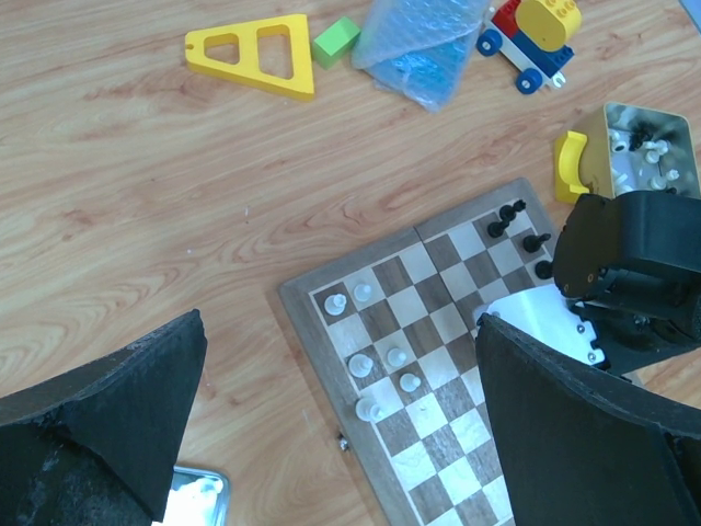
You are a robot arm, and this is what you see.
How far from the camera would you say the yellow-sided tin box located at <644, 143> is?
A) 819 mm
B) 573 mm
B
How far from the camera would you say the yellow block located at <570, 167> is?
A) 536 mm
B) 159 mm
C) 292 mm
A
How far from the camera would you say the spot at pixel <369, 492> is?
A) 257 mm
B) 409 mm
B
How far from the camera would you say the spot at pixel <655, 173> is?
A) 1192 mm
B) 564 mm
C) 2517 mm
B
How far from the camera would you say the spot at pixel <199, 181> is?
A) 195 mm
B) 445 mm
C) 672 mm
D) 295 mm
B
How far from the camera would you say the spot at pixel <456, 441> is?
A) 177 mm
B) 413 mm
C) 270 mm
B
